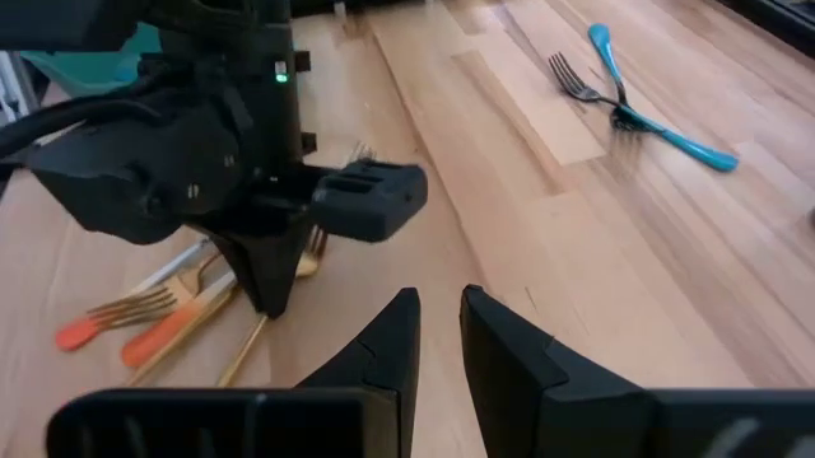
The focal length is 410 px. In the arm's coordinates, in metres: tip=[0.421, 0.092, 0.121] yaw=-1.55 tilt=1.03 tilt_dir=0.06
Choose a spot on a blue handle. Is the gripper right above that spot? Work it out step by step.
Blue handle: at (599, 31)
Where the gripper would land: (439, 425)
Gap right in the picture ≈ 0.183 m
Gap up in the picture ≈ 0.375 m
Picture right, in the arm's axes = (cos(yaw), sin(yaw)) = (cos(-1.55), sin(-1.55)) = (0.021, -1.000)
Picture up, in the arm's axes = (-sin(yaw), cos(yaw)) = (1.000, 0.021)
Move = gap right · picture right + gap up · picture up = 0.183 · (0.021, -1.000) + 0.375 · (1.000, 0.021) = (0.379, -0.175) m
New position = tip + move = (0.421, 0.092) + (0.379, -0.175) = (0.800, -0.083) m
Distance to move = √(0.379² + (-0.175)²) = 0.417 m
Lined up (within 0.02 m)? 0.417 ≥ 0.02, so no
